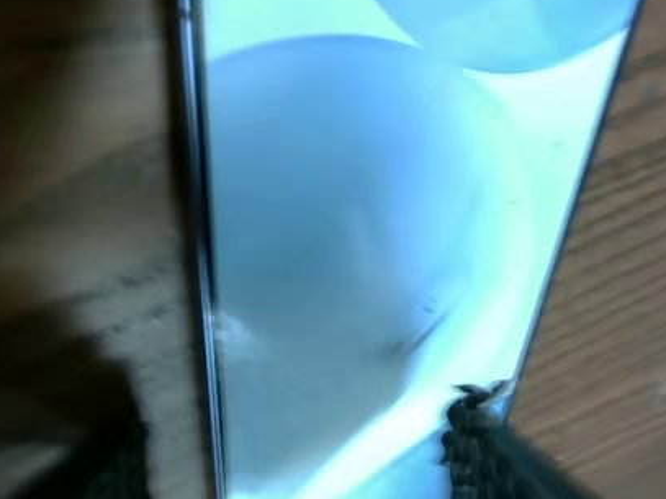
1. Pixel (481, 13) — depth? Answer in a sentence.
The distance between the lens and pixel (481, 13) is 76 millimetres.
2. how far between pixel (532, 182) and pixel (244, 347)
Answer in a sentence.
From pixel (532, 182) to pixel (244, 347) it is 60 millimetres.
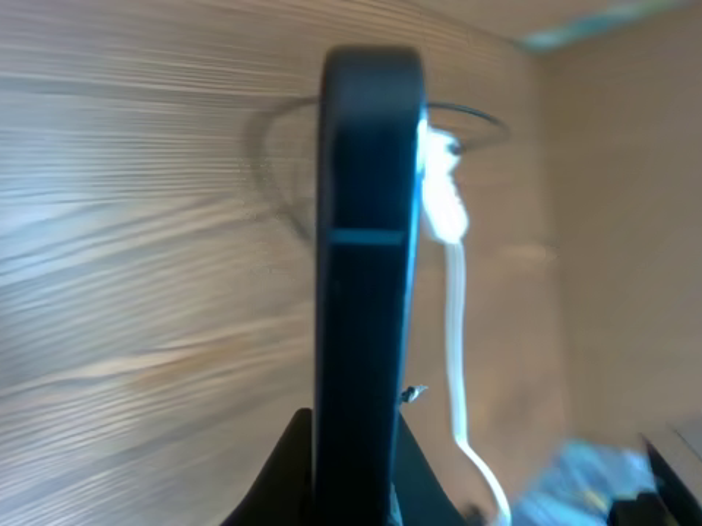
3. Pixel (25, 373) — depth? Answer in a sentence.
The distance between the lens and pixel (25, 373) is 314 millimetres.
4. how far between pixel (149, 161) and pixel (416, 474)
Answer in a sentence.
From pixel (149, 161) to pixel (416, 474) it is 382 millimetres.
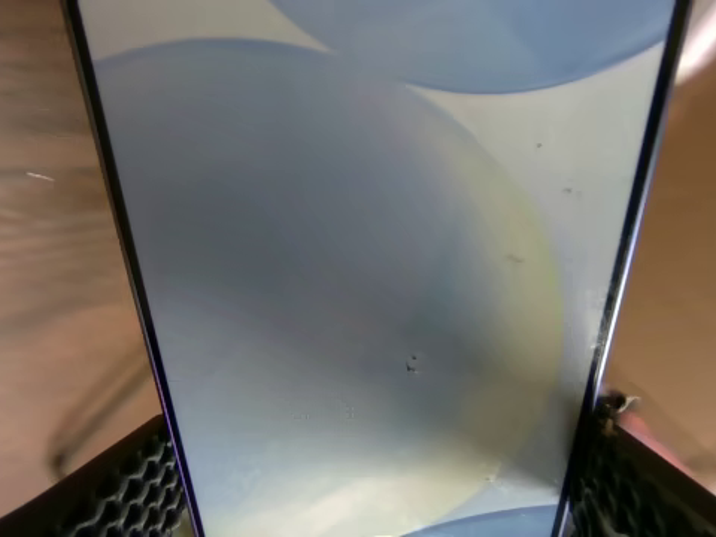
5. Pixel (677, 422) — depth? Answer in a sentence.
The distance between the lens and pixel (677, 422) is 853 millimetres.
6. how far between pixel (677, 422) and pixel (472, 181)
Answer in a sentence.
From pixel (677, 422) to pixel (472, 181) it is 1000 millimetres.
